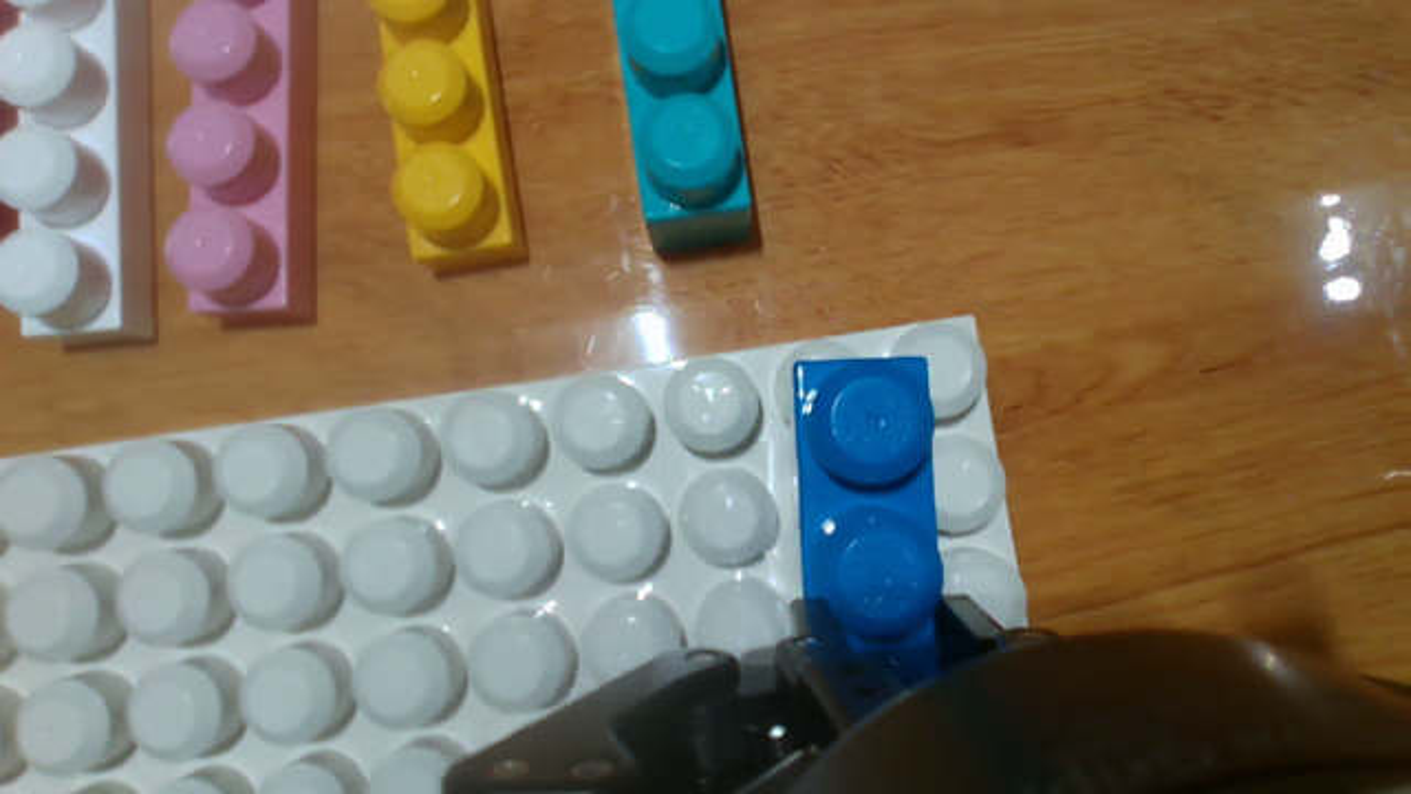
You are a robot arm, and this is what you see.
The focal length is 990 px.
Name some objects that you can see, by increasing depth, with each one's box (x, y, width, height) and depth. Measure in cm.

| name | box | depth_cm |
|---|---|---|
| yellow toy brick | [368, 0, 159, 273] | 28.5 |
| white studded baseplate | [0, 318, 1025, 476] | 28.8 |
| pink toy brick | [165, 0, 150, 320] | 28.9 |
| white studded baseplate | [0, 0, 154, 344] | 29.3 |

